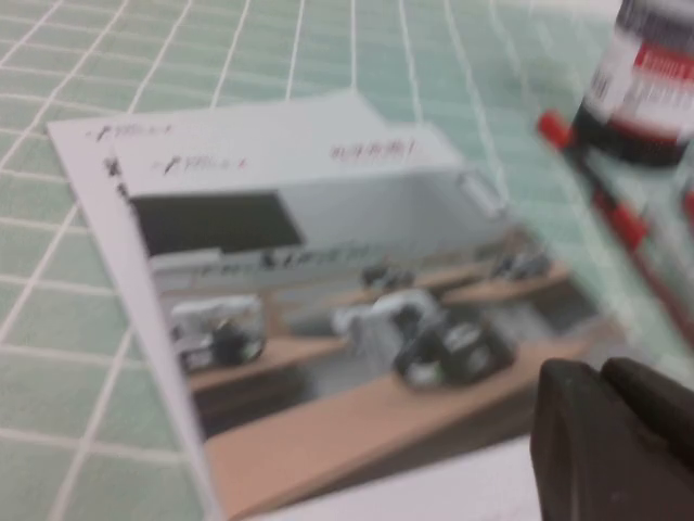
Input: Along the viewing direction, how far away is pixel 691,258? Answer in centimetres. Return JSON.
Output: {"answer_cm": 39.2}
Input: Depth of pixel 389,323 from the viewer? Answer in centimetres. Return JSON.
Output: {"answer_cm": 31.2}
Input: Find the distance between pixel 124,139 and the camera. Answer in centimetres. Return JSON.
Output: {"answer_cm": 40.3}
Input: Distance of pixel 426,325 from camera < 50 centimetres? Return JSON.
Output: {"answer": true}
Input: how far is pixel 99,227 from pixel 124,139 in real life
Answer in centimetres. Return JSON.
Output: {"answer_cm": 8.9}
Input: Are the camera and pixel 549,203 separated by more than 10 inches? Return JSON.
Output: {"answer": true}
